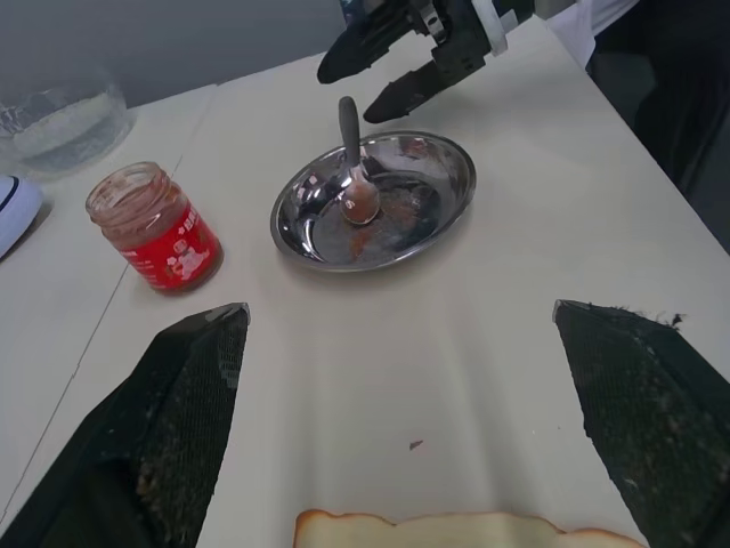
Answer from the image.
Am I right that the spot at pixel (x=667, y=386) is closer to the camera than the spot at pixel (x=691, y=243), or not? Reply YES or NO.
YES
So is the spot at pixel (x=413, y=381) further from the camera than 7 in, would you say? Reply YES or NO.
YES
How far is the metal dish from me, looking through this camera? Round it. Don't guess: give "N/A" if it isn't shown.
12 in
